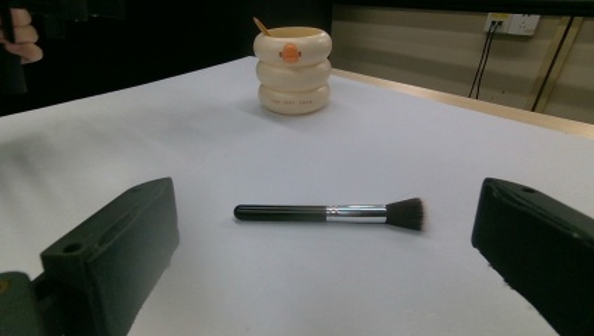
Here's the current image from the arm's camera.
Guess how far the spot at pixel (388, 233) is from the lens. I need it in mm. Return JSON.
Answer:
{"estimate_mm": 228}
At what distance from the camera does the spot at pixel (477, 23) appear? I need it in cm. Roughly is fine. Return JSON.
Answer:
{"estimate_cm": 125}
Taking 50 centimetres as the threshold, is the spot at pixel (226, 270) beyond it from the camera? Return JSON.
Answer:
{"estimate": false}
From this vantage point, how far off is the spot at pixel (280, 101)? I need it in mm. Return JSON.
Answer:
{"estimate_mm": 400}
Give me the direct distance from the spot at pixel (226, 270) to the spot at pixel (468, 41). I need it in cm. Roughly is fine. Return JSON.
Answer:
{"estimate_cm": 148}
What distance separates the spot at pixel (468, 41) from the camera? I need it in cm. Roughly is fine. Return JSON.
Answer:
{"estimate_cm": 130}
